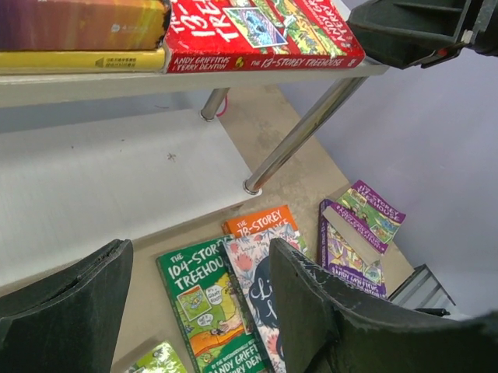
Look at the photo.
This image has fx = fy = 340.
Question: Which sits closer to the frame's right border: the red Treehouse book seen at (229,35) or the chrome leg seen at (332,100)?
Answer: the chrome leg

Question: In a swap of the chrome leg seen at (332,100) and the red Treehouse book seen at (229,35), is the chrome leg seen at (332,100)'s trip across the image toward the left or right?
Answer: left

